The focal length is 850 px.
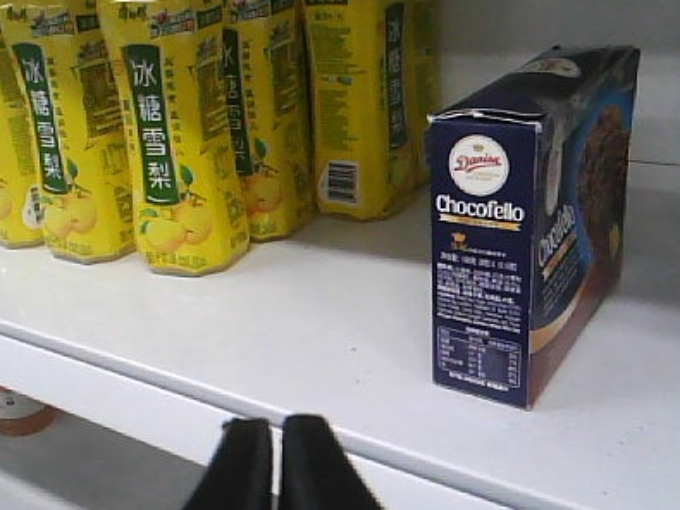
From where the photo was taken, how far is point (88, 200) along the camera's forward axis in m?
0.52

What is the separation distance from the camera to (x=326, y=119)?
1.830 ft

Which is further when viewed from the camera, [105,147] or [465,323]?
[105,147]

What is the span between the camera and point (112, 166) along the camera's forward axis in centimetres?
52.2

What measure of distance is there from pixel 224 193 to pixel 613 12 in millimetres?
279

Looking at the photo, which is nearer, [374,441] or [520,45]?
[374,441]

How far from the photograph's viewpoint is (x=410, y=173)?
59.3cm

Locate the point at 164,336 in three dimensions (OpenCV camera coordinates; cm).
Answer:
(-9.1, 4.3, 43.7)

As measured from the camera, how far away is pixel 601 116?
1.289 feet

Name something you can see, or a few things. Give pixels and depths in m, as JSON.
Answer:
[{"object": "cookies", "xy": [524, 226], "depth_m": 0.326}]

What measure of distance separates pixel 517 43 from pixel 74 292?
34.4cm

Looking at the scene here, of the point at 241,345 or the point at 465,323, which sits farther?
the point at 241,345

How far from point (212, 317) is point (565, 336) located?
0.18m

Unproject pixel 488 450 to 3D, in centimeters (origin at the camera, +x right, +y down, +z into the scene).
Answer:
(5.7, 7.6, 33.4)

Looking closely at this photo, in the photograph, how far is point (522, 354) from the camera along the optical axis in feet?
1.14

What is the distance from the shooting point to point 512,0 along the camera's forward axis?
59.4 cm

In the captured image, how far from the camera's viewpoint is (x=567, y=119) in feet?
1.13

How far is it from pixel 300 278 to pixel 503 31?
243mm
